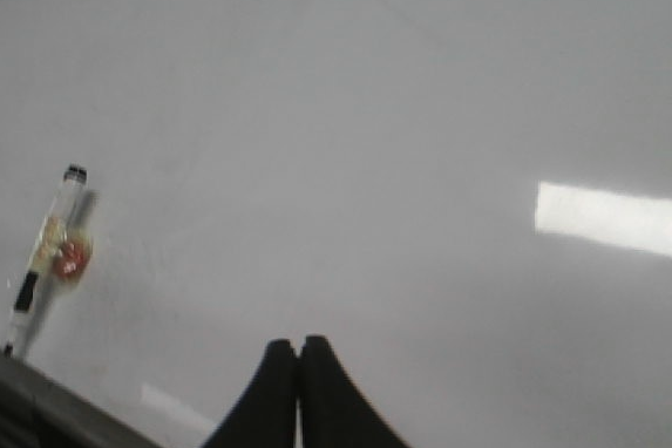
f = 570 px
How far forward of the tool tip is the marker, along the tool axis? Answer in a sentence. The marker lies ahead of the gripper tips, along the gripper axis, by 270 mm.
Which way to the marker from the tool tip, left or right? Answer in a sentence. The lateral correction needed for the marker is to the left.
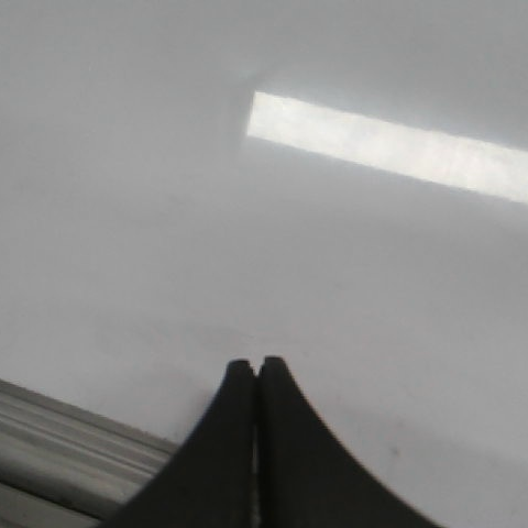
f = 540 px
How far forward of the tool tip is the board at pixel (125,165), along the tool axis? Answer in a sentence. The board at pixel (125,165) lies ahead of the gripper tips, along the gripper axis, by 68 mm.
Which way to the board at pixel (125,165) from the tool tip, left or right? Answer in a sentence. The lateral correction needed for the board at pixel (125,165) is to the left.
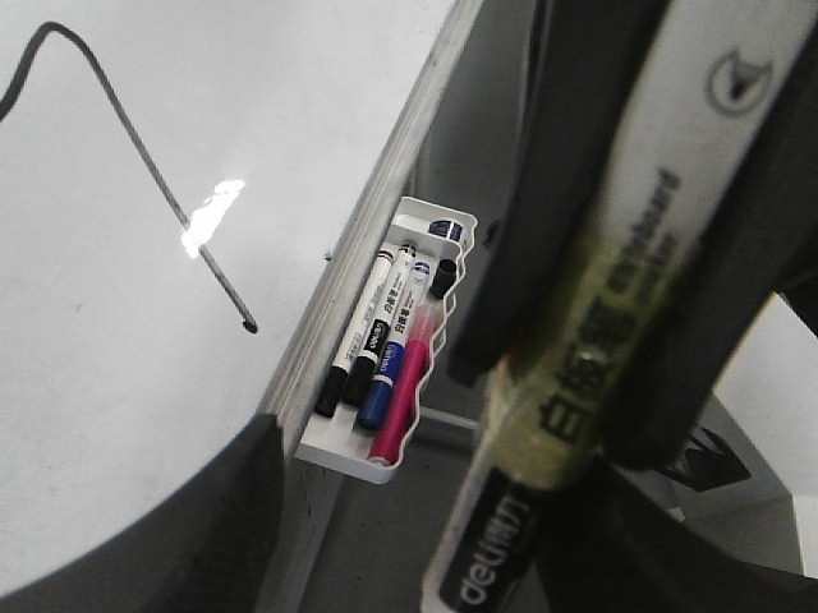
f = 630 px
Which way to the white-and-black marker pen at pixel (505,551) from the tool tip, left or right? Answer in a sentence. The lateral correction needed for the white-and-black marker pen at pixel (505,551) is to the right.
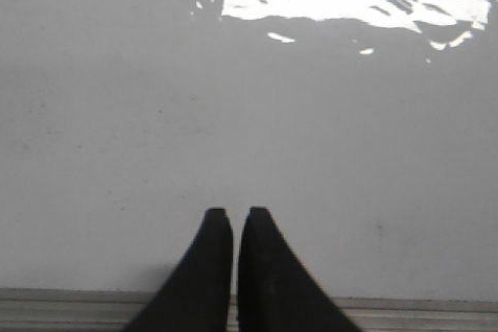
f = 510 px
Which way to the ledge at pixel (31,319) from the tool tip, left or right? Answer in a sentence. The lateral correction needed for the ledge at pixel (31,319) is to the left.
